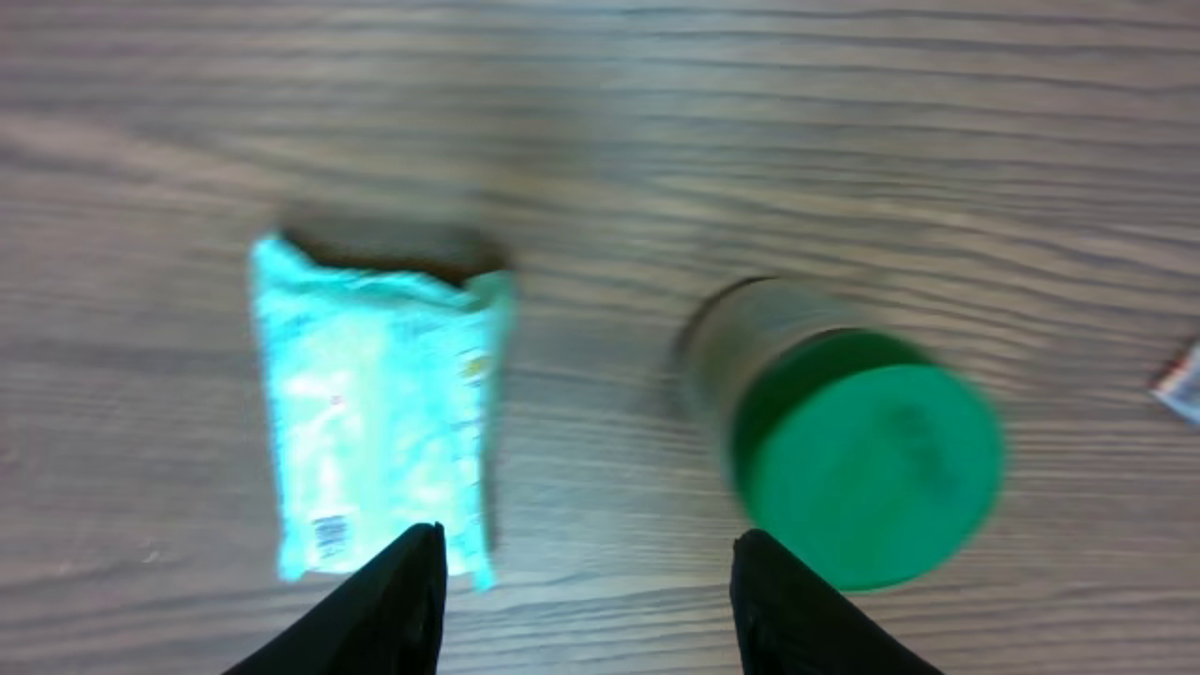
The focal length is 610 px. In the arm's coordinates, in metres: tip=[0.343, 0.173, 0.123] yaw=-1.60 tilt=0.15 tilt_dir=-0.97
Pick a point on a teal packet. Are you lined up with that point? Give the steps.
Teal packet: at (381, 340)
Spot straight below the gripper: (553, 313)
Offset right in the picture ≈ -0.054 m
Offset up in the picture ≈ 0.001 m
Picture right, in the arm's axes = (cos(yaw), sin(yaw)) = (cos(-1.60), sin(-1.60)) = (-0.029, -1.000)
Picture up, in the arm's axes = (-sin(yaw), cos(yaw)) = (1.000, -0.029)
Move = offset right · picture right + offset up · picture up = -0.054 · (-0.029, -1.000) + 0.001 · (1.000, -0.029) = (0.003, 0.054) m
Target = tip + move = (0.343, 0.173) + (0.003, 0.054) = (0.346, 0.227) m
Distance to move = √(0.003² + 0.054²) = 0.054 m
Lined up (within 0.02 m)? 0.054 ≥ 0.02, so no
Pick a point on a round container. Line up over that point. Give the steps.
Round container: at (855, 434)
Spot straight below the gripper: (553, 313)
Offset right in the picture ≈ 0.066 m
Offset up in the picture ≈ -0.004 m
Picture right, in the arm's axes = (cos(yaw), sin(yaw)) = (cos(-1.60), sin(-1.60)) = (-0.029, -1.000)
Picture up, in the arm's axes = (-sin(yaw), cos(yaw)) = (1.000, -0.029)
Move = offset right · picture right + offset up · picture up = 0.066 · (-0.029, -1.000) + (-0.004) · (1.000, -0.029) = (-0.006, -0.066) m
Target = tip + move = (0.343, 0.173) + (-0.006, -0.066) = (0.337, 0.107) m
Distance to move = √((-0.006)² + (-0.066)²) = 0.066 m
Lined up before the move (within 0.02 m)? 0.066 ≥ 0.02, so no
